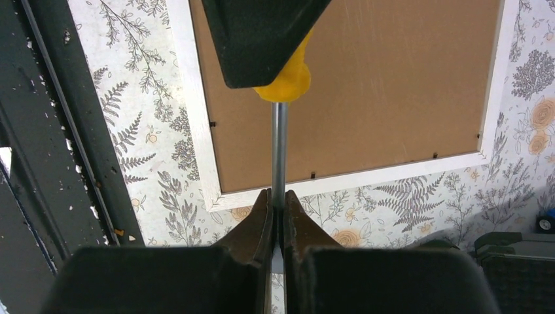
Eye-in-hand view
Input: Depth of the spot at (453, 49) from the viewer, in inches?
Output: The camera is 11.5 inches from the spot at (453, 49).
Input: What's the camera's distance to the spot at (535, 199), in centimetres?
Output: I'd estimate 41.6 centimetres.
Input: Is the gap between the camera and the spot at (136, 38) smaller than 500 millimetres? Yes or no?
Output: Yes.
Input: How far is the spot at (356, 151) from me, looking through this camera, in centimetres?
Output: The camera is 30.6 centimetres from the spot at (356, 151).
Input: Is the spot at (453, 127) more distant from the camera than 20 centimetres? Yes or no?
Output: Yes.
